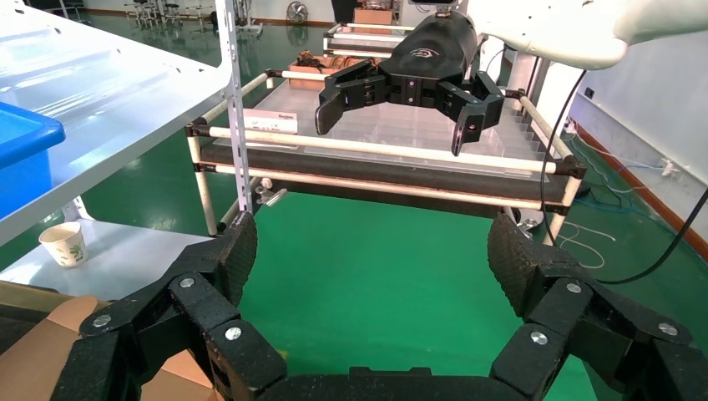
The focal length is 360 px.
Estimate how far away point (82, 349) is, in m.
0.08
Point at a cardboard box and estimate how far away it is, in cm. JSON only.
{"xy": [32, 361], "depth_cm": 39.8}
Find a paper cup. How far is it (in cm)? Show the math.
Pixel: (63, 237)
Edge pixels: (58, 225), (68, 266)
Size in the image = √((68 − 58)² + (266 − 225)²) = 42 px
Physical size ≈ 9.4 cm
Distance from the camera = focal length × physical size / size in the image = 360 × 9.4 / 42 = 80.6 cm
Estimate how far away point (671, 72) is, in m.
2.50
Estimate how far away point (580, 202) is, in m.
2.54
